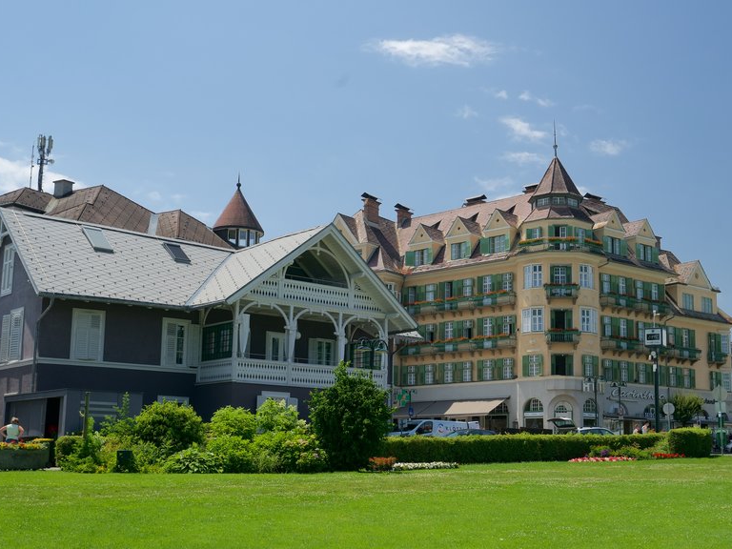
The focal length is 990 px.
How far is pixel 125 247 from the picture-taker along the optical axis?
4108cm

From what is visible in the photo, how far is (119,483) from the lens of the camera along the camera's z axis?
21.1 meters

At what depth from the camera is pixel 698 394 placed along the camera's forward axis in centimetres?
7135

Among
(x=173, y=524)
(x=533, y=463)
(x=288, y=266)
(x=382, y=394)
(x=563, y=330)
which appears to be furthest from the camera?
(x=563, y=330)

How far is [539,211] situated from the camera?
63407 mm

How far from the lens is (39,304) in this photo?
36.9 m

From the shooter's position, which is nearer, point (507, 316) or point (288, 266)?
point (288, 266)

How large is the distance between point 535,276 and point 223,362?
28.7m

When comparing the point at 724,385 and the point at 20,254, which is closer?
the point at 20,254

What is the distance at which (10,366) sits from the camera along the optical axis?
124ft

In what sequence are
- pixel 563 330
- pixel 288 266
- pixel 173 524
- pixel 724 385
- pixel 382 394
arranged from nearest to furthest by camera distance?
pixel 173 524 < pixel 382 394 < pixel 288 266 < pixel 563 330 < pixel 724 385

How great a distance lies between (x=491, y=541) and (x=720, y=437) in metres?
36.2

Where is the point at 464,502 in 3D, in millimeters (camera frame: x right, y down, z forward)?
(1740, 4025, 17389)

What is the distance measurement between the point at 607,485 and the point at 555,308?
40600 mm

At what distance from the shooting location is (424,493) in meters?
19.3

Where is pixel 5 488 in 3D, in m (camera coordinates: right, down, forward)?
(-7.09, 4.21, 19.72)

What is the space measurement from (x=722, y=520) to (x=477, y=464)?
18319 mm

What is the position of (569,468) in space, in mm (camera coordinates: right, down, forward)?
(6191, 5902, 29901)

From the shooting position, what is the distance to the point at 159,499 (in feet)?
56.7

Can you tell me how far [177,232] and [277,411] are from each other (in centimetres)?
4021

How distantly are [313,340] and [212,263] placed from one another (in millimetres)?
5570

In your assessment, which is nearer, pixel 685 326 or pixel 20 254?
pixel 20 254

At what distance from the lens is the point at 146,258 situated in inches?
1614
